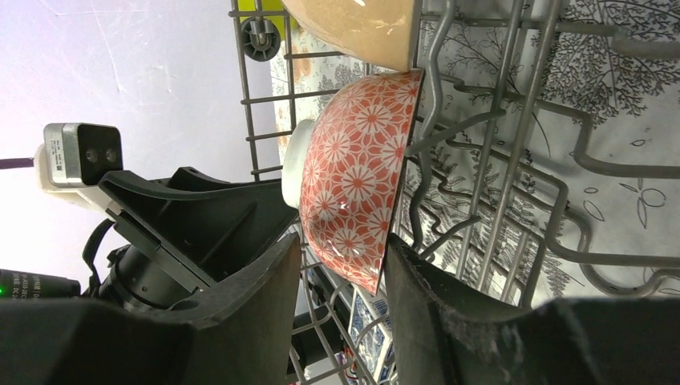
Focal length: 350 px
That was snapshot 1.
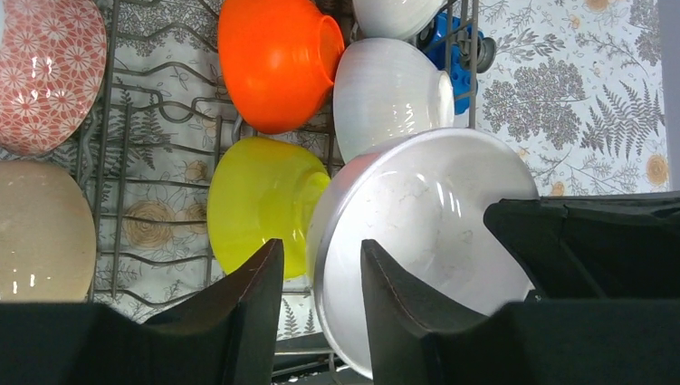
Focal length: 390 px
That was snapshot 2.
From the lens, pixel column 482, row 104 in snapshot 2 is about 16.7 inches away.
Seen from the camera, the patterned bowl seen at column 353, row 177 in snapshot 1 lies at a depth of 5.2 inches.
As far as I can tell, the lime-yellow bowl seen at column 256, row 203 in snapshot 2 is 9.5 inches from the camera.
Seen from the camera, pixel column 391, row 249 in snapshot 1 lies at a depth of 4.7 inches.
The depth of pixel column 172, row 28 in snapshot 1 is 19.5 inches.
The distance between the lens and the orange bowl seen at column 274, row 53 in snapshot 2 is 9.9 inches.
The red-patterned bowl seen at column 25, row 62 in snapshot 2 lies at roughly 8.0 inches from the camera.
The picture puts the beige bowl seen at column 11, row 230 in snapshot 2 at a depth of 8.1 inches.
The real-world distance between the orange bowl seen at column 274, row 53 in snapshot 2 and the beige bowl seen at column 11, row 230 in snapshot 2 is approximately 7.1 inches.
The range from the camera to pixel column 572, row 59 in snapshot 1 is 5.2 inches.
